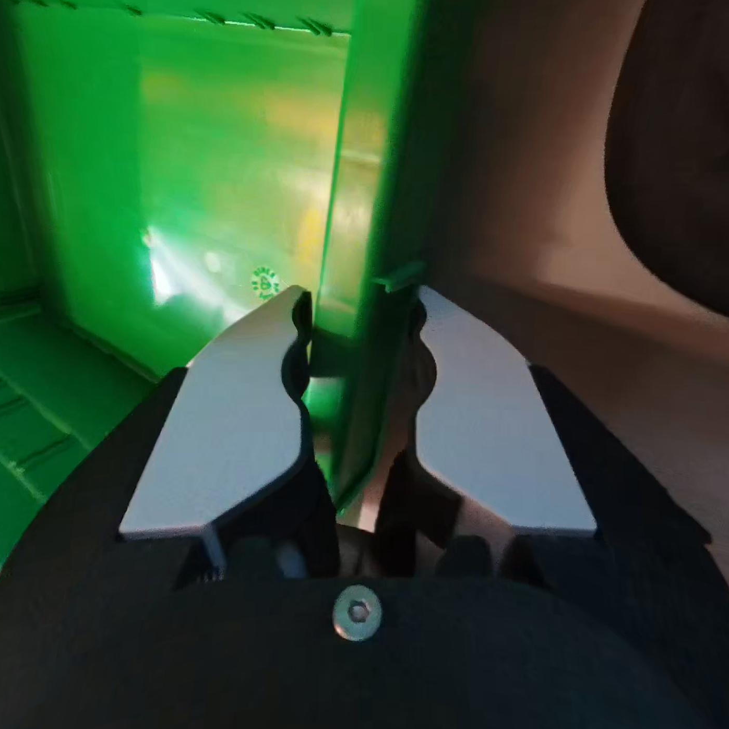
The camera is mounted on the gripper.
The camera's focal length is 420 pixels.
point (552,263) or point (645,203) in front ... point (645,203)
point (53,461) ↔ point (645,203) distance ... 244 mm
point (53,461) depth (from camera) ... 197 mm
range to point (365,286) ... 96 mm
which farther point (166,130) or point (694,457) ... point (166,130)
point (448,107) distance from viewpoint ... 90 mm
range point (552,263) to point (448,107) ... 54 mm
